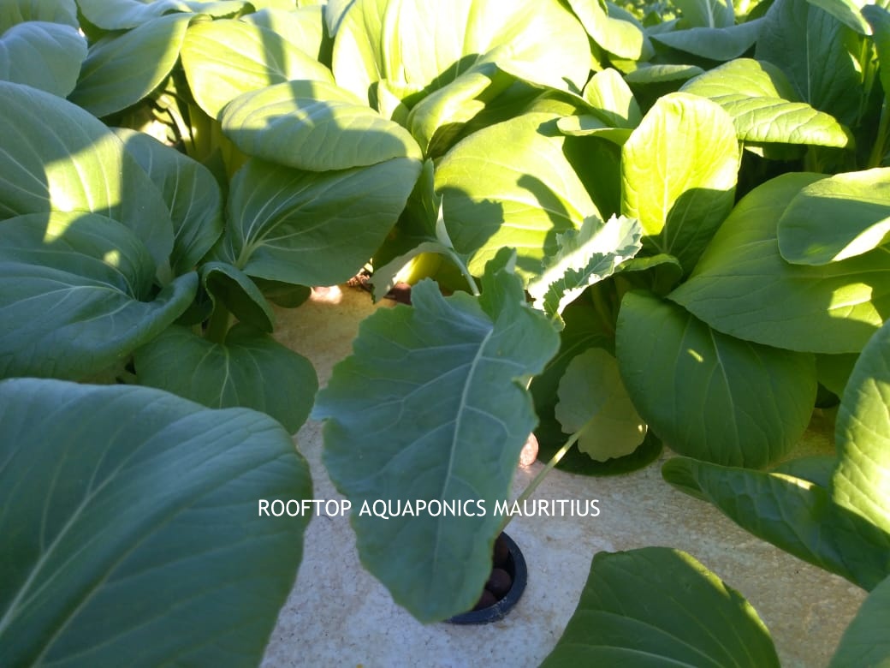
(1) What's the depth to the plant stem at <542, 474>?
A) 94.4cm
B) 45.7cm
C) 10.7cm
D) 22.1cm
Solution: B)
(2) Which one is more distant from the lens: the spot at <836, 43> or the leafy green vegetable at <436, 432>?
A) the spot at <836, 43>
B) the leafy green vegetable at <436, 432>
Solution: A)
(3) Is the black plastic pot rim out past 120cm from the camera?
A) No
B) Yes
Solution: A)
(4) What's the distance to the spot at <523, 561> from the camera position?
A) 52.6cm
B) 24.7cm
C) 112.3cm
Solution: A)
